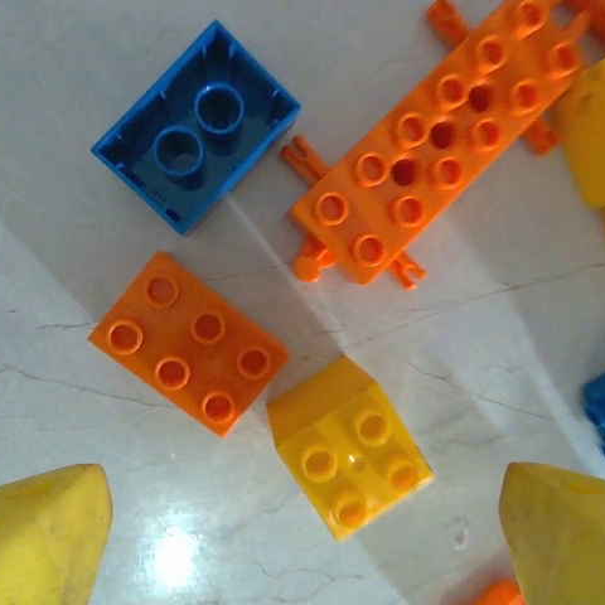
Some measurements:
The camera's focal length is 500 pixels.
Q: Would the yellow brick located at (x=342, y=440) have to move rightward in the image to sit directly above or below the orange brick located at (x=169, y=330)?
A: no
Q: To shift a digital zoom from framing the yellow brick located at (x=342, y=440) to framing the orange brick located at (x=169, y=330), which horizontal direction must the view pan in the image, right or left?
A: left
